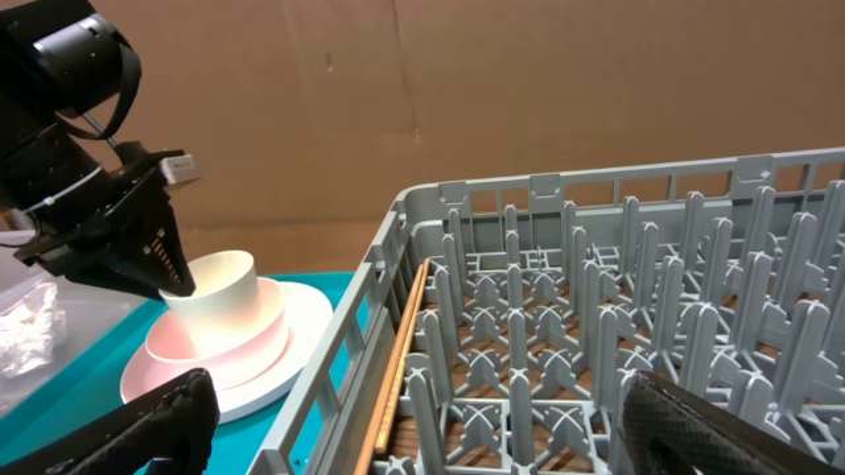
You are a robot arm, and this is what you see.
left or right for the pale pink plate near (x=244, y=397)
Left.
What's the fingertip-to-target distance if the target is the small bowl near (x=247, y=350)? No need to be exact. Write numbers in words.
Twenty-nine centimetres.
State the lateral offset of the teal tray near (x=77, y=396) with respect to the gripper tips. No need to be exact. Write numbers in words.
Thirty-one centimetres to the left.
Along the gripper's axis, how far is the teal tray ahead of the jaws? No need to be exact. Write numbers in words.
Twenty-two centimetres.
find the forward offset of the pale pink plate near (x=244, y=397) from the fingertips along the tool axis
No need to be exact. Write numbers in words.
Eighteen centimetres.
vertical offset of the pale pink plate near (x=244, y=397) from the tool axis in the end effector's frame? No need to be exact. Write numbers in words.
Eighteen centimetres down.
